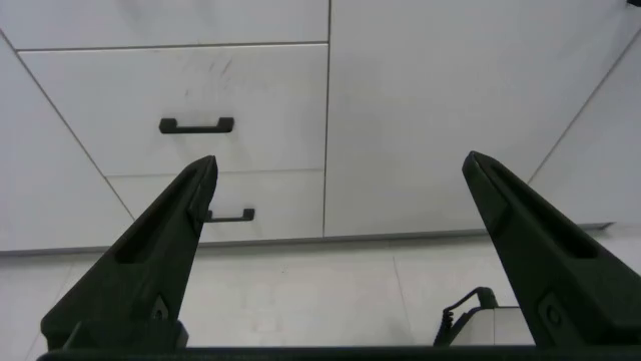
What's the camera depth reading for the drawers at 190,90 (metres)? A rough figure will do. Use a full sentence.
The camera sees the drawers at 190,90 at a depth of 0.43 meters.
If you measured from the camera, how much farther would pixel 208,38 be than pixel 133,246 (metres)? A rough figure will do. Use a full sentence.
Depth-wise, pixel 208,38 exceeds pixel 133,246 by 0.29 meters.
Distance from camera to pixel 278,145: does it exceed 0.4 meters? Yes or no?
Yes
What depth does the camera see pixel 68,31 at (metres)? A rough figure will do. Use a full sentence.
From the lens, pixel 68,31 is about 0.37 meters away.
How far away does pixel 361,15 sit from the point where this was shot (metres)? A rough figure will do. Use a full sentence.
The depth at pixel 361,15 is 0.37 meters.
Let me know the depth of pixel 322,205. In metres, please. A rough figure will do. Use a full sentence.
The range from the camera to pixel 322,205 is 0.62 meters.
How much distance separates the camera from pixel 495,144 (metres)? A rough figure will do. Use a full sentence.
The distance from the camera to pixel 495,144 is 0.53 meters.
